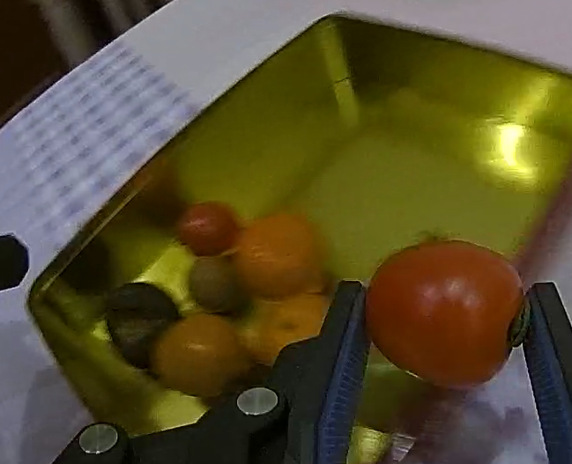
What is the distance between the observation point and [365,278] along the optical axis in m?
0.240

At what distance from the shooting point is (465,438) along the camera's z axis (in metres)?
0.183

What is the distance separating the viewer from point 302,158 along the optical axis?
0.983 ft

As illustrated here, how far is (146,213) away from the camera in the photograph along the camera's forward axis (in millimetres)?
278

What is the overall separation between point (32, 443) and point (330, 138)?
9.32 inches

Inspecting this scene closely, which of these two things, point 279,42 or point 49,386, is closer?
point 49,386

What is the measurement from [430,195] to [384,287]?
0.153 m

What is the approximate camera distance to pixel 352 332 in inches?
4.18

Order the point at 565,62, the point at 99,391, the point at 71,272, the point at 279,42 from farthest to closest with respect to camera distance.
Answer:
the point at 279,42
the point at 565,62
the point at 71,272
the point at 99,391

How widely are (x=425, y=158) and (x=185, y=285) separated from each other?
135 mm

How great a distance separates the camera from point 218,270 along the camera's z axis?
0.249 meters

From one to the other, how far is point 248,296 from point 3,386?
6.45 inches

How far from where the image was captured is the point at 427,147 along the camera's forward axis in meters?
0.272

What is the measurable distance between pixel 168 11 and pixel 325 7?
18.1cm

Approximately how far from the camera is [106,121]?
40.3 cm

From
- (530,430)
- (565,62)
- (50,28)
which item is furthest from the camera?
(50,28)

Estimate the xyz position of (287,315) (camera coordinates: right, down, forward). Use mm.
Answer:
(0, 32, 210)

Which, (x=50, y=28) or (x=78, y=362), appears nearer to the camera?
(x=78, y=362)

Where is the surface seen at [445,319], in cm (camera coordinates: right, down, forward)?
(3.0, 1.7, 10.2)

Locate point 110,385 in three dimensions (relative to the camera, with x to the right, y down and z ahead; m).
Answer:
(-0.090, 0.076, 0.254)

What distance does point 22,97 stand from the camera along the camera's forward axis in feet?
3.832

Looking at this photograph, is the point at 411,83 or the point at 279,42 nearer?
the point at 411,83

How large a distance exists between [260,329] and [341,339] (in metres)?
0.118
